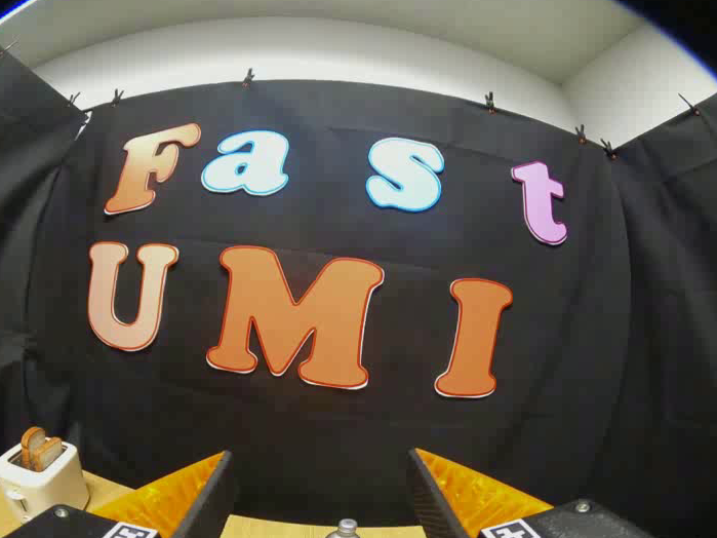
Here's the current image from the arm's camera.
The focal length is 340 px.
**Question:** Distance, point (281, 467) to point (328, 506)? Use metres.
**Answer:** Around 0.163 metres.

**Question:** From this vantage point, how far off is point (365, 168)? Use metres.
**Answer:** About 0.767 metres.

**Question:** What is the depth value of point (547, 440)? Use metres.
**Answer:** It's roughly 0.633 metres from the lens.

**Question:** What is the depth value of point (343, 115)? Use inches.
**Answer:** It's 31.9 inches away.

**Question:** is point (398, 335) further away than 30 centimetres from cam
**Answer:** yes

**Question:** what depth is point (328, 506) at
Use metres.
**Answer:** Somewhere near 0.582 metres.

